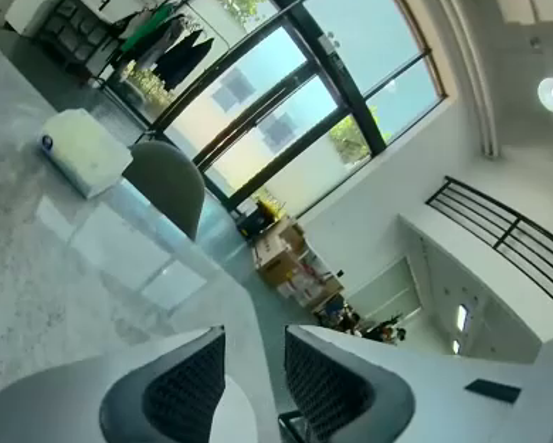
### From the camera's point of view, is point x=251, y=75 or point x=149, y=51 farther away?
point x=251, y=75

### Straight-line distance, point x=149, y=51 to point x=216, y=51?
approximately 0.82 m

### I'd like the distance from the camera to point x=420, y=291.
approximately 5.41 m

